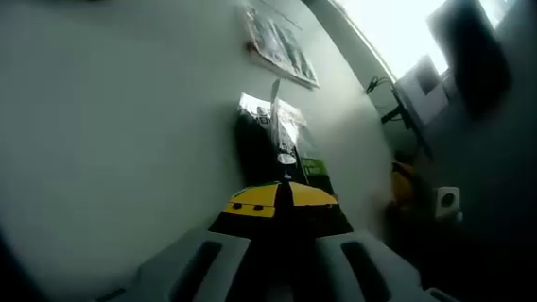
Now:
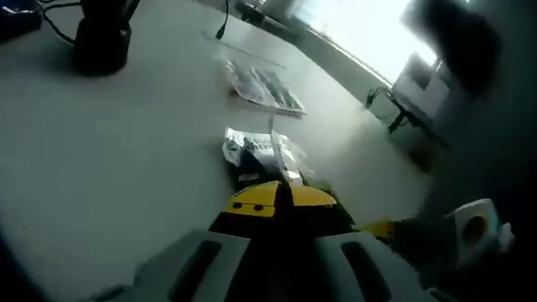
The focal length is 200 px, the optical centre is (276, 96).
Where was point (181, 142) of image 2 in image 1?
[186, 101]
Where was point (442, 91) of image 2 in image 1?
[442, 102]
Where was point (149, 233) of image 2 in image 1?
[140, 233]
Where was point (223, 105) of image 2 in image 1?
[238, 58]
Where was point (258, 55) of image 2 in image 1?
[277, 9]
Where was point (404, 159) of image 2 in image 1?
[392, 157]
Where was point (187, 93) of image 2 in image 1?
[199, 37]
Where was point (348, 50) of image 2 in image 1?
[360, 29]
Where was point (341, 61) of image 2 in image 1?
[351, 37]
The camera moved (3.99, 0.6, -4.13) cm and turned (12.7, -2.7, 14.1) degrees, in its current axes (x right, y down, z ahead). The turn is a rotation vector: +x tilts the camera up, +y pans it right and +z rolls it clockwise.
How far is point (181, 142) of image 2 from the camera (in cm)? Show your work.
Same point in image 1: (186, 101)
Lens distortion: too large to triangulate
Depth by eye ≈ 19.0 cm
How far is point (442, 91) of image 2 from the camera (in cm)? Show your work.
Same point in image 1: (442, 102)
Lens distortion: too large to triangulate
Depth by eye ≈ 78.0 cm
